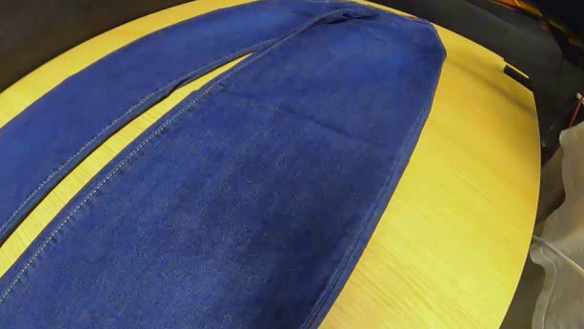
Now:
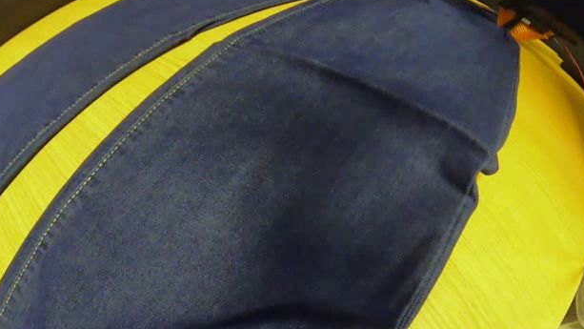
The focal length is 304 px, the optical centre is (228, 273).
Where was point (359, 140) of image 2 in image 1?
[301, 170]
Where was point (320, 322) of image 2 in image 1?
[284, 307]
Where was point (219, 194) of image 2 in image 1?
[197, 218]
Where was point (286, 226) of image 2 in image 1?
[249, 237]
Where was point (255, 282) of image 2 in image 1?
[229, 280]
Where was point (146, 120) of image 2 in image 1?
[138, 166]
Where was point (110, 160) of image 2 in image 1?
[111, 197]
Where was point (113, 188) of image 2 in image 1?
[115, 218]
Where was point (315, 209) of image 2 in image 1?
[270, 223]
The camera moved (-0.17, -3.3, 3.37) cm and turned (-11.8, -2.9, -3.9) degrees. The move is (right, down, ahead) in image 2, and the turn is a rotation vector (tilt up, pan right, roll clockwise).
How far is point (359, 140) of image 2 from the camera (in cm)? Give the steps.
Same point in image 1: (301, 170)
Lens distortion: too large to triangulate
Depth ≈ 12.4 cm
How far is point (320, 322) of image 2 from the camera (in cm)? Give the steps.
Same point in image 1: (284, 307)
Lens distortion: too large to triangulate
Depth ≈ 12.0 cm
